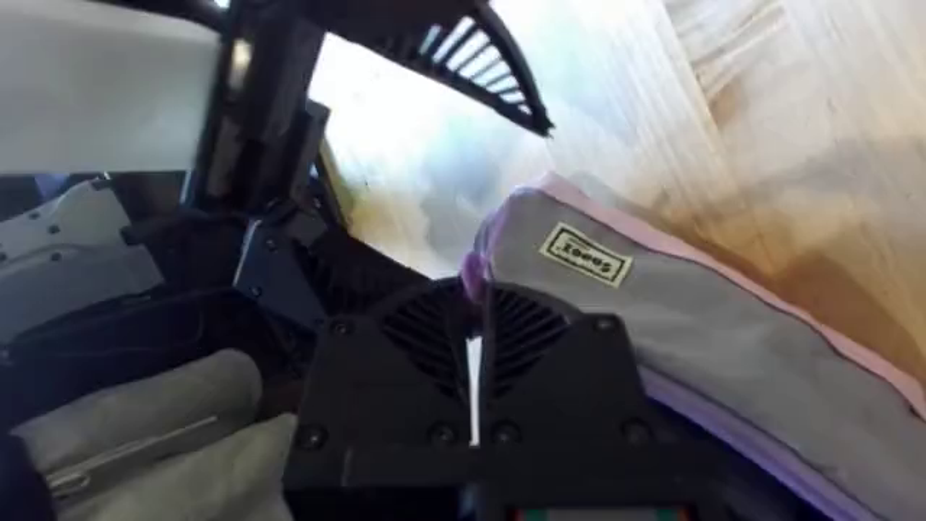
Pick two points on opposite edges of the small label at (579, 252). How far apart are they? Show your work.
Real size ≈ 3.8 cm
Edge pixels: (549, 237), (624, 275)
Apparent size = sqrt((624 - 549)^2 + (275 - 237)^2) = 84 px
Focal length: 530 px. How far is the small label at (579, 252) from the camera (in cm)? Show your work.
Distance from the camera = focal length * real size / apparent size = 530 * 3.8 / 84 = 24.0 cm
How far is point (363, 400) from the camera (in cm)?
12.2
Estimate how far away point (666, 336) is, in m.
0.228
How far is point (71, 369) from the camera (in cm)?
105.7
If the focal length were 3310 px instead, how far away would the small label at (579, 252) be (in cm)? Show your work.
Distance from the camera = focal length * real size / apparent size = 3310 * 3.8 / 84 = 149.7 cm
